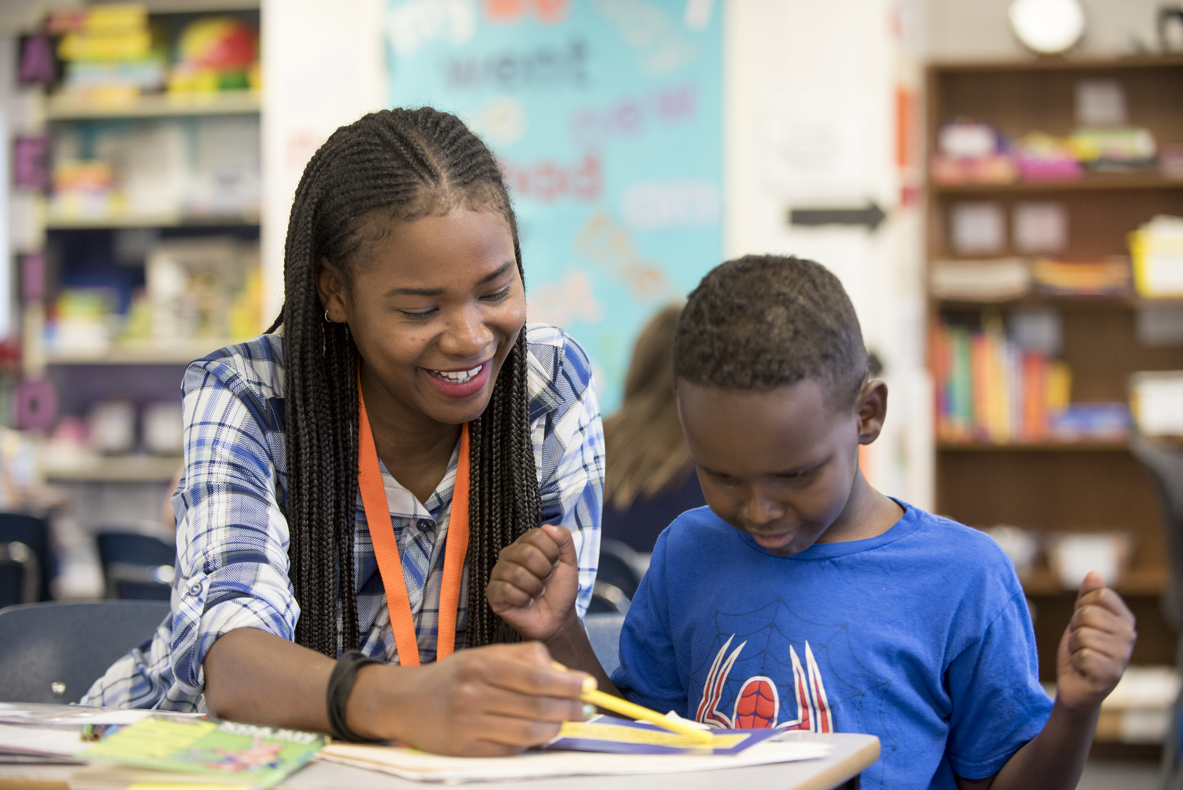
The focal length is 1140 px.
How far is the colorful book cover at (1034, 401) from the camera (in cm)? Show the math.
Edges: (1035, 352), (1034, 440)
Physical span: about 32.9 cm
Span in pixels = sqrt((1035 - 1034)^2 + (440 - 352)^2) = 88 px
Distance from the camera = focal length * physical span / span in pixels = 1140 * 32.9 / 88 = 426.2 cm
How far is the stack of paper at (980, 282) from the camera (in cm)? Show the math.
Edges: (929, 281), (1030, 277)
Physical span: about 37.7 cm
Span in pixels = sqrt((1030 - 929)^2 + (281 - 277)^2) = 101 px
Distance from the camera = focal length * physical span / span in pixels = 1140 * 37.7 / 101 = 425.5 cm
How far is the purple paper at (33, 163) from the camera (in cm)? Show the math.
Edges: (30, 135), (31, 190)
Physical span: about 21.5 cm
Span in pixels = sqrt((31 - 30)^2 + (190 - 135)^2) = 55 px
Distance from the camera = focal length * physical span / span in pixels = 1140 * 21.5 / 55 = 445.6 cm
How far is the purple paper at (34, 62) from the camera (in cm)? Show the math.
Edges: (43, 32), (43, 86)
Physical span: about 21.0 cm
Span in pixels = 86 - 32 = 54 px
Distance from the camera = focal length * physical span / span in pixels = 1140 * 21.0 / 54 = 443.3 cm
